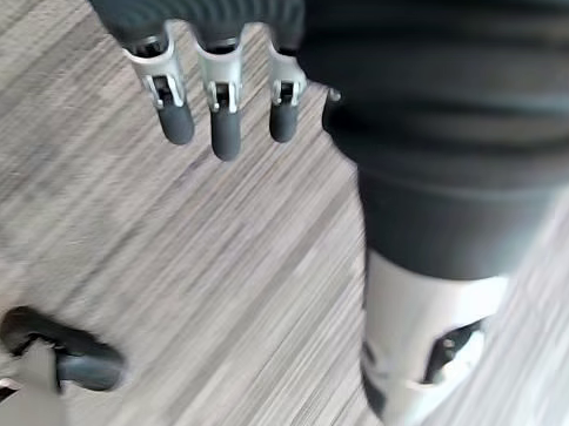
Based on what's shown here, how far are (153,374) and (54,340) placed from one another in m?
0.173

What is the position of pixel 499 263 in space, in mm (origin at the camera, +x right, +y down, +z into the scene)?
(39, 9, 68)

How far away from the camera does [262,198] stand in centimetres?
67.6

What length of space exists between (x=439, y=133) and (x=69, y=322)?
2.026 ft

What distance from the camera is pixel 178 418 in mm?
637

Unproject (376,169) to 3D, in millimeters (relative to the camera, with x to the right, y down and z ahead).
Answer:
(18, -8, 69)

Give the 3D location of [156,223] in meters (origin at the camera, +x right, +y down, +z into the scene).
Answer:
(-0.212, 0.017, 0.580)

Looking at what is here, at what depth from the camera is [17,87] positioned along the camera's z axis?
0.472 meters

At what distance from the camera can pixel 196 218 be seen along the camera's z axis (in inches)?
24.14

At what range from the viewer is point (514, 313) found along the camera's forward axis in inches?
49.20

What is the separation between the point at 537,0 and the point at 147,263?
600mm

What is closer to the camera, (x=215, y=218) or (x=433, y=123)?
(x=433, y=123)

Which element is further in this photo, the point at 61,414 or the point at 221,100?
the point at 61,414

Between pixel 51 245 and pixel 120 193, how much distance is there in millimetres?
124

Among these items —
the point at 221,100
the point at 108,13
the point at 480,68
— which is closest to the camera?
the point at 480,68

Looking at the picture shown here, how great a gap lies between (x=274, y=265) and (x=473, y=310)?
64.1cm

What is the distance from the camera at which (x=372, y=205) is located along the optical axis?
78 millimetres

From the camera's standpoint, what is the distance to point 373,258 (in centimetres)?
8.4

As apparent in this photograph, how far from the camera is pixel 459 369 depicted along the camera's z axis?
0.088 meters

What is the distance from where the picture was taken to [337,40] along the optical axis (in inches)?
2.50

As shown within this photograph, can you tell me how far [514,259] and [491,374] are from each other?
140.4cm

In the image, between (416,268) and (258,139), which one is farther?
(258,139)

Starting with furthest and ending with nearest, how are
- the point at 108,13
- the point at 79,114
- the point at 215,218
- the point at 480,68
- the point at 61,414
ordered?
the point at 215,218, the point at 79,114, the point at 61,414, the point at 108,13, the point at 480,68
